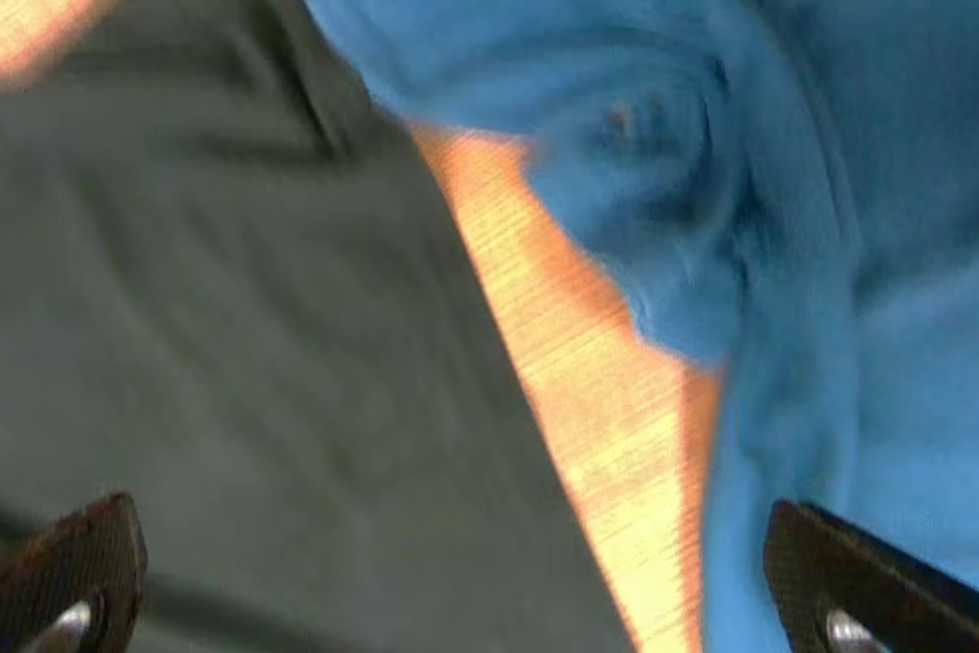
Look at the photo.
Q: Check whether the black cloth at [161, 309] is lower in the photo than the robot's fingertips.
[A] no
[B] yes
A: A
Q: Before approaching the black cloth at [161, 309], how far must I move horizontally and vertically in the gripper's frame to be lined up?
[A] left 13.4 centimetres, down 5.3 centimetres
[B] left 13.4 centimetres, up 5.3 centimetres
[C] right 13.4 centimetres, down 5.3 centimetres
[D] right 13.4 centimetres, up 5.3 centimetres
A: A
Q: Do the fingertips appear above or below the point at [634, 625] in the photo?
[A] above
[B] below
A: A
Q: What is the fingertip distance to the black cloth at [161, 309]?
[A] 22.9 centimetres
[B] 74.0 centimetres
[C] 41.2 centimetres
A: A
